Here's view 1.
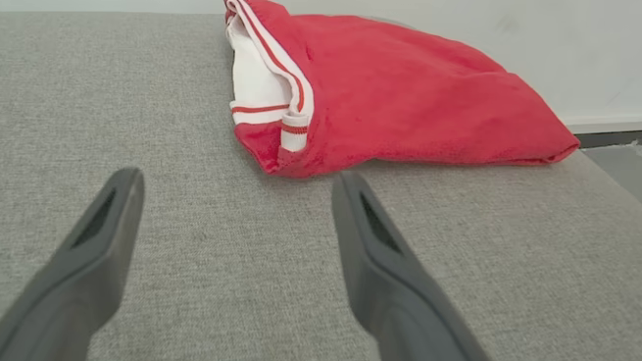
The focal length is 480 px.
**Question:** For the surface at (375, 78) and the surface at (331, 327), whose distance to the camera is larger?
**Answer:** The surface at (375, 78)

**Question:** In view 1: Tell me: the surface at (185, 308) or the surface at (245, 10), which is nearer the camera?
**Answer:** The surface at (185, 308)

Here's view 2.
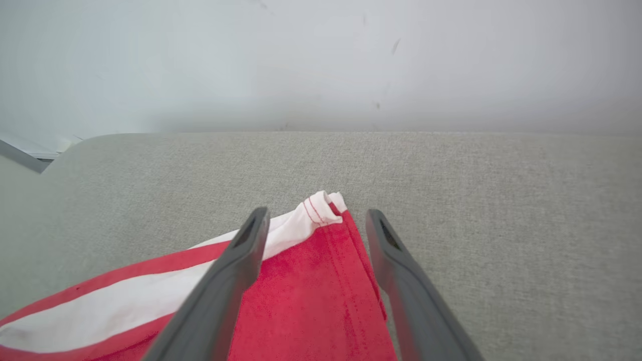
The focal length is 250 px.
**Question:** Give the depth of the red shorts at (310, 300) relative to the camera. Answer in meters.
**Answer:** 0.16 m

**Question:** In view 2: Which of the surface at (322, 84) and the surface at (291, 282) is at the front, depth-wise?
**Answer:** The surface at (291, 282)

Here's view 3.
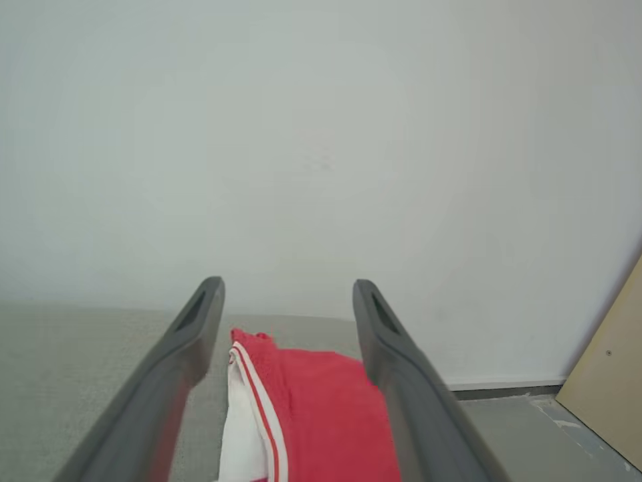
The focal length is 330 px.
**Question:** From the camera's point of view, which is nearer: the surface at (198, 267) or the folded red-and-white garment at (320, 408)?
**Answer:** The folded red-and-white garment at (320, 408)

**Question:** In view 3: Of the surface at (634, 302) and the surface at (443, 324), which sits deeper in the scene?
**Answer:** The surface at (634, 302)

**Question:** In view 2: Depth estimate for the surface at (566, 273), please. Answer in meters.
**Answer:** 0.12 m

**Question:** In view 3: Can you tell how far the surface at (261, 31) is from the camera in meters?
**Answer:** 0.47 m

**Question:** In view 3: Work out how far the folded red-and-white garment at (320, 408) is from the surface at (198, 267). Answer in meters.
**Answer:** 0.37 m

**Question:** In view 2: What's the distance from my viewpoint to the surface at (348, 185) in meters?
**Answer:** 0.19 m

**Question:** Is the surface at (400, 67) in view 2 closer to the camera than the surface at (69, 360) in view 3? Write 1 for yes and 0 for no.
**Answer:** 0

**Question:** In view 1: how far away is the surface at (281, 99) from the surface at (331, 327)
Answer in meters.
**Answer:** 0.13 m

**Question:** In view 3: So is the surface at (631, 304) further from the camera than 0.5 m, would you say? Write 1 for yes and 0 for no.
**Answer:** 1

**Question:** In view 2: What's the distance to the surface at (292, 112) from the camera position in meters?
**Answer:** 0.44 m

